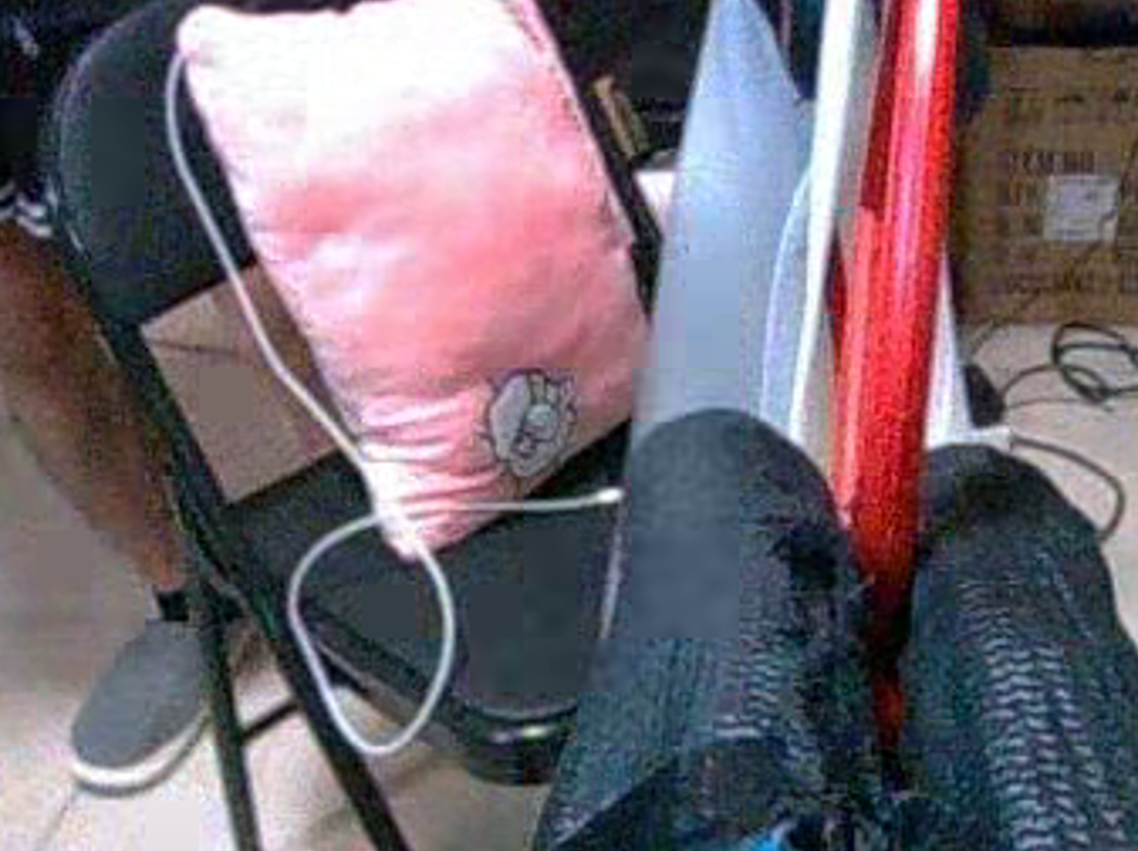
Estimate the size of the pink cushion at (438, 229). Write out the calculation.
True size ~ 33.6 cm
Endpoints: (347, 9), (542, 481)
Size in pixels = sqrt((542 - 347)**2 + (481 - 9)**2) = 511 px
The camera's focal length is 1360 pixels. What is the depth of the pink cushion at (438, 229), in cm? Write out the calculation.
Depth = focal length * true size / size in pixels = 1360 * 33.6 / 511 = 89.4 cm
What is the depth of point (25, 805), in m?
1.19
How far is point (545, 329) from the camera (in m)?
0.93
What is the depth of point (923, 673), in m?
0.07
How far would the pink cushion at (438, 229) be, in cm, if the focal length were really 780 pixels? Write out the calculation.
Depth = focal length * true size / size in pixels = 780 * 33.6 / 511 = 51.3 cm
